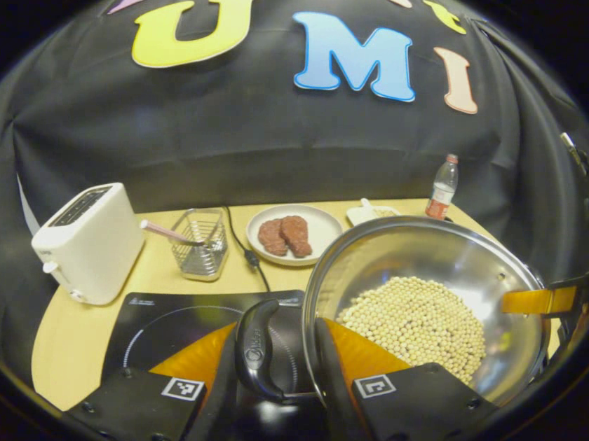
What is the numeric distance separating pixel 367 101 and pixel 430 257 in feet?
1.645

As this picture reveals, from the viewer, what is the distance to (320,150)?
57.6 centimetres

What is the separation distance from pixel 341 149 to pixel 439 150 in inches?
15.20

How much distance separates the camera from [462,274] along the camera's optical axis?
0.227 metres

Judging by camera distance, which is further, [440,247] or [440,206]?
[440,206]

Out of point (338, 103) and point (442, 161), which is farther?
point (442, 161)

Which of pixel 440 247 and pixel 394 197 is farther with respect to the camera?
pixel 394 197

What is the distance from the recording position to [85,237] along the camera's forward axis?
242 mm

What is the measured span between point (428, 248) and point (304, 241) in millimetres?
284

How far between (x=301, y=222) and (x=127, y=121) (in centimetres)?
55.6

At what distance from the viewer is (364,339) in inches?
4.40

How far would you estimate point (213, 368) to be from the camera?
81 mm

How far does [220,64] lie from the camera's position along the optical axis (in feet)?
1.280

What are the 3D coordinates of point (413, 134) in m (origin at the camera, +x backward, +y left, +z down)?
(-0.581, -0.377, -0.307)

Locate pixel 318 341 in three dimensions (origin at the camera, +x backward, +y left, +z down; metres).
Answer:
(-0.118, -0.016, 0.084)

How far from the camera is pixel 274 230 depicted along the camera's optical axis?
20.18 inches

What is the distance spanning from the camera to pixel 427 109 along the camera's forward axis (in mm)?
538

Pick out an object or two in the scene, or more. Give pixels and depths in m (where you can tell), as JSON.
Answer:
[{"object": "cable", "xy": [247, 253]}, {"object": "steel pot", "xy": [458, 257], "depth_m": 0.233}, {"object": "black induction cooktop", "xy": [163, 320], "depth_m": 0.247}, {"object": "wire basket", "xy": [202, 243]}, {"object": "white toaster", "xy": [90, 243], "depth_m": 0.252}]
